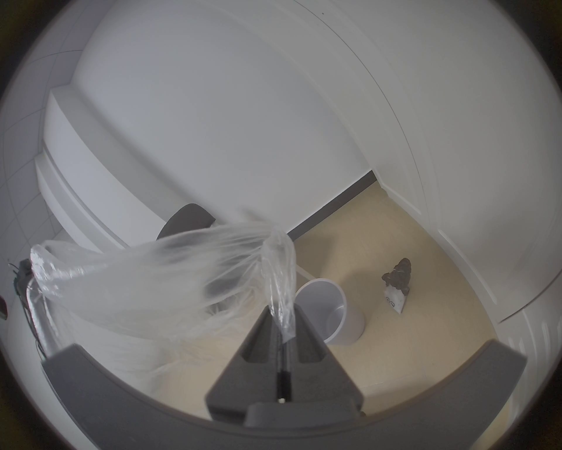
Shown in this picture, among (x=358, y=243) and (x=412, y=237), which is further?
(x=358, y=243)

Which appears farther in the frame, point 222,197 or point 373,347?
point 222,197

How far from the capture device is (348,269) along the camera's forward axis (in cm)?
70.8

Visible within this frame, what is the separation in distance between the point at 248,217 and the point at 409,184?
0.982m

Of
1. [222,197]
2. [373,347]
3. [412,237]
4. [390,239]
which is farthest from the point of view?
[222,197]

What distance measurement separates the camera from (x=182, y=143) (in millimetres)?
786

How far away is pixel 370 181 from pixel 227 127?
0.979m

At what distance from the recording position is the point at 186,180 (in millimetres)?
937

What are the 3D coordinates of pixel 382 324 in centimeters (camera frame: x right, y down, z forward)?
(37.6, 36.7, 43.5)

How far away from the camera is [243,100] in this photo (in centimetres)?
67.0

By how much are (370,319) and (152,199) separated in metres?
1.333

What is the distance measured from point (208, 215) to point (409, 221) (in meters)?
1.062

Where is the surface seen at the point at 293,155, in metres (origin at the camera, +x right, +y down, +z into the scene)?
(0.075, -0.419, 0.856)

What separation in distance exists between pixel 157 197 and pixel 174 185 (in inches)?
6.79

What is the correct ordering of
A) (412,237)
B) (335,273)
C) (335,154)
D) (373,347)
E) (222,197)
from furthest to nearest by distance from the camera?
1. (222,197)
2. (335,154)
3. (335,273)
4. (412,237)
5. (373,347)

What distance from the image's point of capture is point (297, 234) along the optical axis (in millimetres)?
1189

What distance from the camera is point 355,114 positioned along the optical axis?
401 millimetres

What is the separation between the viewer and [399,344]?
1.126 feet

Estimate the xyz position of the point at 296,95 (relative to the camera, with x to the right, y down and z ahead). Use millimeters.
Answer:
(82, -693, 660)

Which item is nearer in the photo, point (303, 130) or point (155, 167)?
point (303, 130)

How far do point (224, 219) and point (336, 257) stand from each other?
0.833 m

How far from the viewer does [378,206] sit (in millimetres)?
792

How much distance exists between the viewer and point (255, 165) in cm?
89.2
